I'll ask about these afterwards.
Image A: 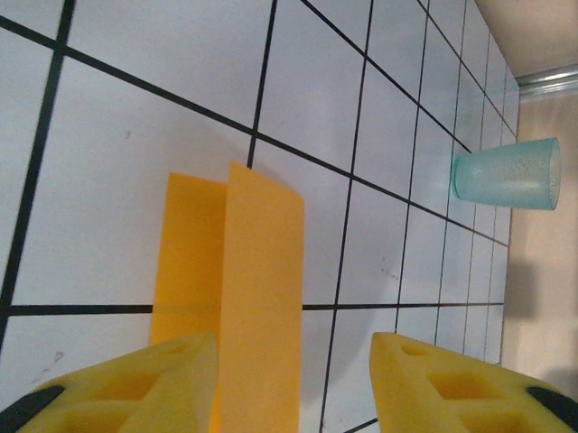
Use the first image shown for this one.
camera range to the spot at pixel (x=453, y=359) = 7.4cm.
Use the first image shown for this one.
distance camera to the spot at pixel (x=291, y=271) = 21.8cm.
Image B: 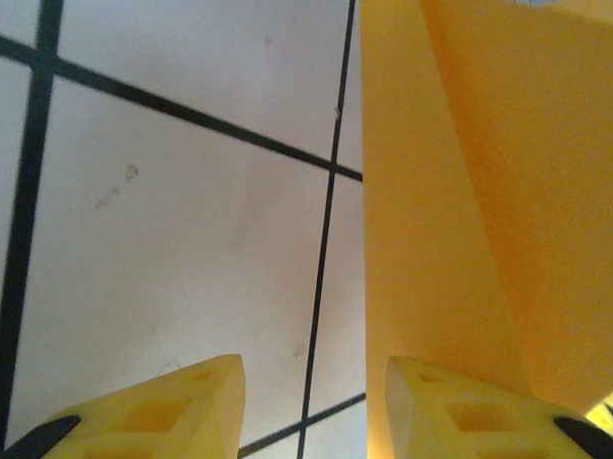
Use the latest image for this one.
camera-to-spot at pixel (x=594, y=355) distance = 9.1cm.
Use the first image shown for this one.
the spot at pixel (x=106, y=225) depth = 15.0cm.
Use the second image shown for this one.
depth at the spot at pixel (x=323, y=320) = 15.9cm.
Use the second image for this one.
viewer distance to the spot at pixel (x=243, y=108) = 11.9cm.
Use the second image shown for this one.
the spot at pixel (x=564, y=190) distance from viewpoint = 8.8cm.
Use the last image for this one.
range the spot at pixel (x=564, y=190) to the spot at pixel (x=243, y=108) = 8.6cm.
